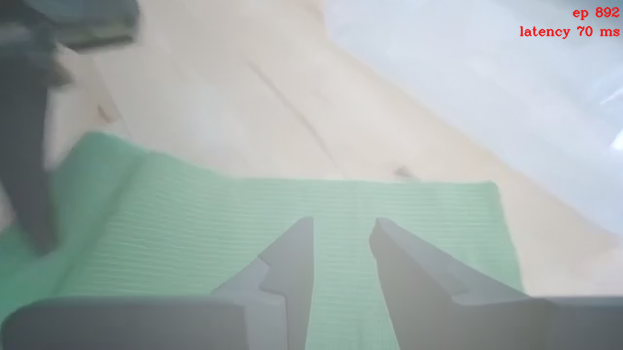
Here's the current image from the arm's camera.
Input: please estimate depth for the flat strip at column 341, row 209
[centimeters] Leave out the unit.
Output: 16.0
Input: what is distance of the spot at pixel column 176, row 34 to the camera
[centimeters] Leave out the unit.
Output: 23.0
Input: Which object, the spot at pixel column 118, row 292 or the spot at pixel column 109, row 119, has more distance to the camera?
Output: spot at pixel column 109, row 119
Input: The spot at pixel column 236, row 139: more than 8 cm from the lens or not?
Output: yep
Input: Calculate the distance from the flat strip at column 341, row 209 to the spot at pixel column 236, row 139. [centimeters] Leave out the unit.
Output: 7.6
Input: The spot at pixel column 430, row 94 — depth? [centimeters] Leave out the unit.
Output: 19.3
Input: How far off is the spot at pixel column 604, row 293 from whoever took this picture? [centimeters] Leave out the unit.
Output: 14.0
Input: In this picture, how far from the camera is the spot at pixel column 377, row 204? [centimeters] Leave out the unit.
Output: 16.1
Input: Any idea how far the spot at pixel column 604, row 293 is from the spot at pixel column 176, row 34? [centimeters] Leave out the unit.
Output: 29.5
